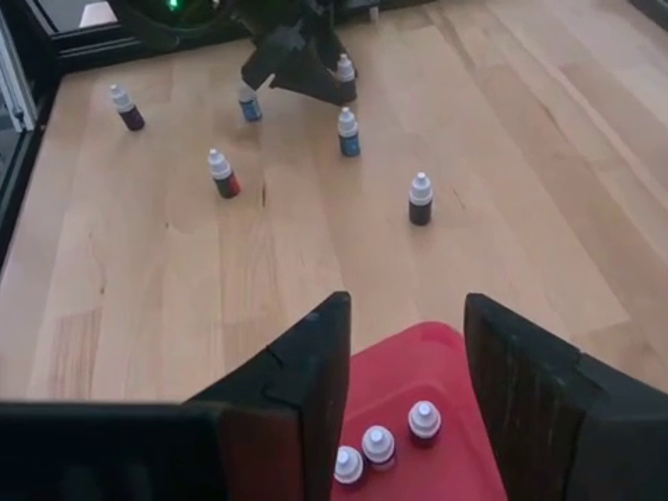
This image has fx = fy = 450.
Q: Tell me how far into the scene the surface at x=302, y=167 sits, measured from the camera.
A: about 43.1 cm
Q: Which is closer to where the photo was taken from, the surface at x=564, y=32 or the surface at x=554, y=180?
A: the surface at x=554, y=180
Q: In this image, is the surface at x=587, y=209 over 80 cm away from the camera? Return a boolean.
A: false
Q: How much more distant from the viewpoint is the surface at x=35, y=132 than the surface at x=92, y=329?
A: about 16.8 cm
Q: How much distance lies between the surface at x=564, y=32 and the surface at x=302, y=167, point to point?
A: about 36.1 cm
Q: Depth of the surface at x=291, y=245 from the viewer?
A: about 37.6 cm
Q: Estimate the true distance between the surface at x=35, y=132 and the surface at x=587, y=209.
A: about 57.4 cm
